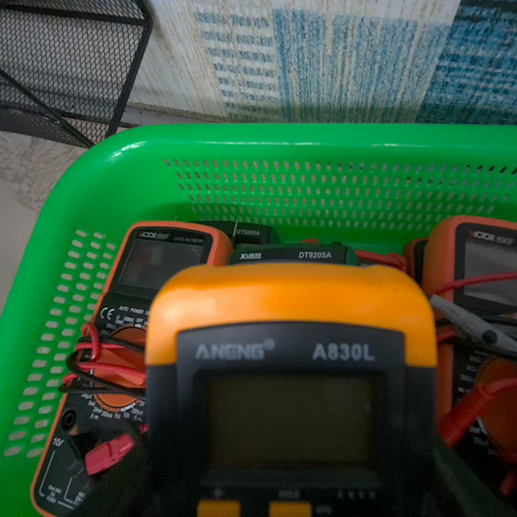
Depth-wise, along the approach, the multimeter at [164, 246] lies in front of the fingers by 0.121 m.
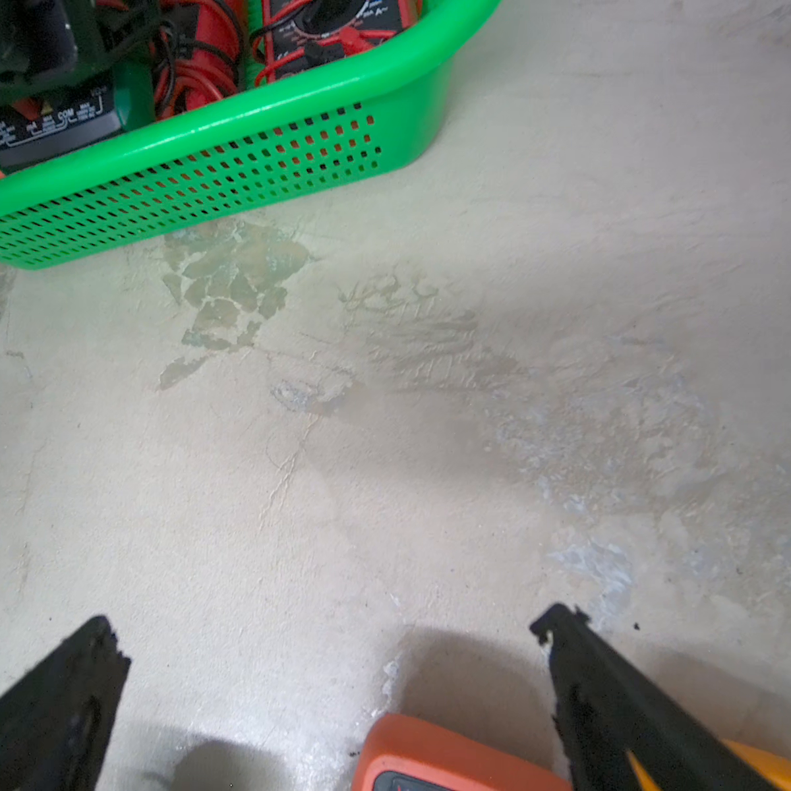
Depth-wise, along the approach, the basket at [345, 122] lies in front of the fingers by 0.171 m.
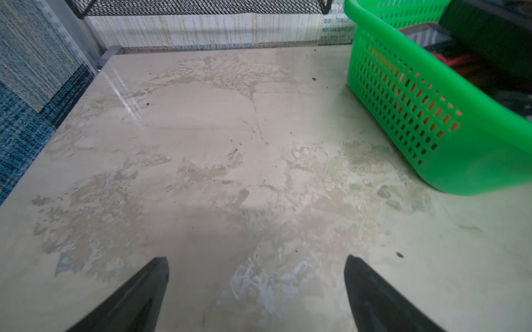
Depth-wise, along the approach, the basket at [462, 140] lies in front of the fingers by 0.062 m.
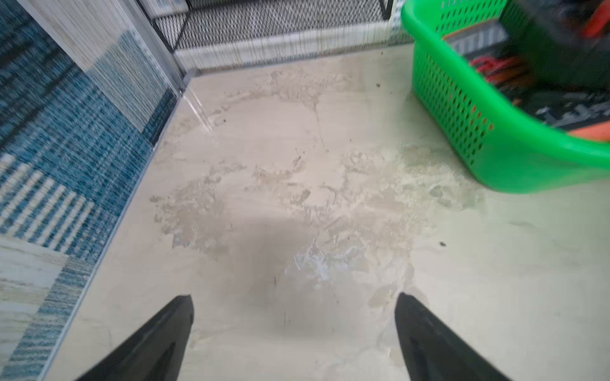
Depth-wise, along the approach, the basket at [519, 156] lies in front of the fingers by 0.092 m.
